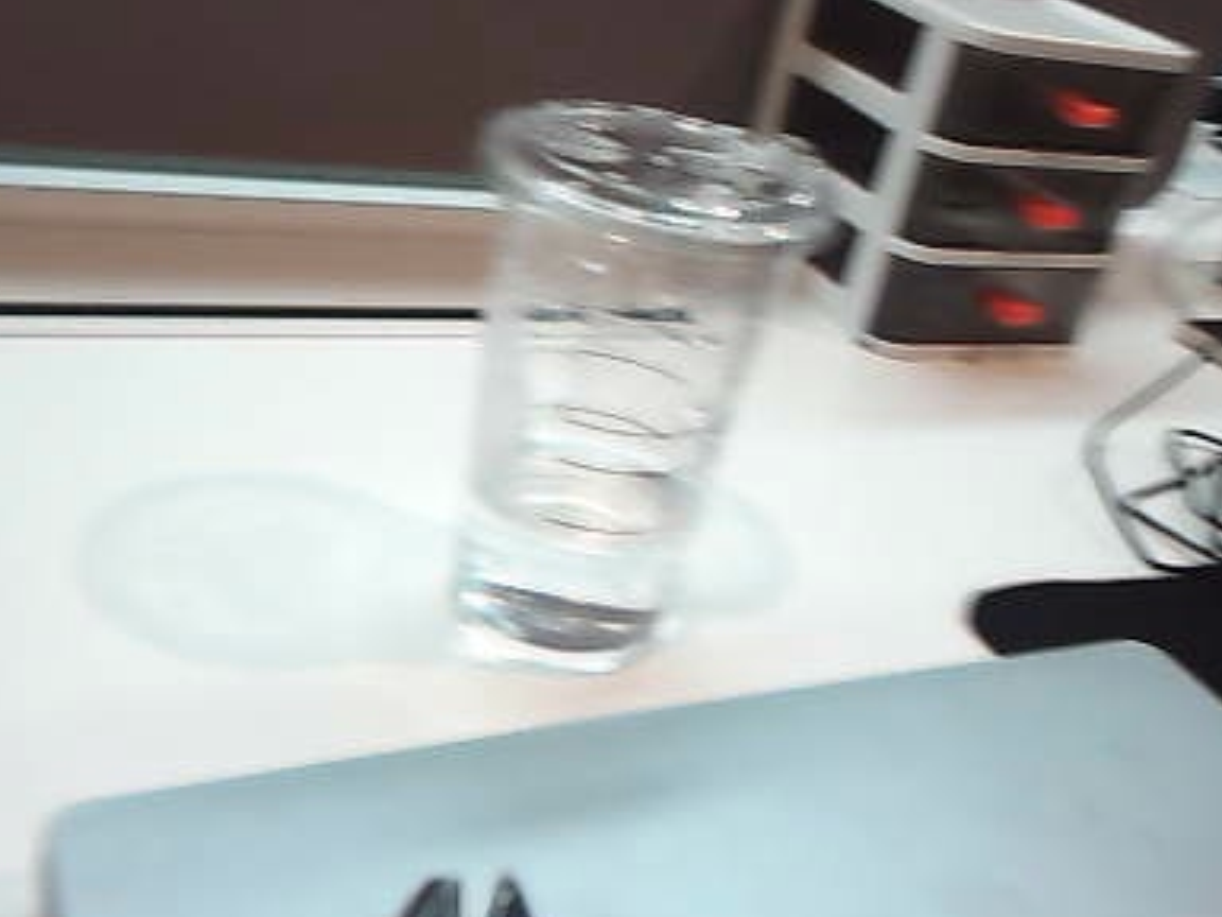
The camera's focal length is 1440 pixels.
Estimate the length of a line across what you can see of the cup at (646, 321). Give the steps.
Physical size ≈ 15.6 cm
Endpoints: (627, 657), (659, 114)
Apparent size = √((659 − 627)² + (657 − 114)²) = 544 px
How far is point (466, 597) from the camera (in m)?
0.420
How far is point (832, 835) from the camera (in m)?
0.342
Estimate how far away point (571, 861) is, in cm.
31.8
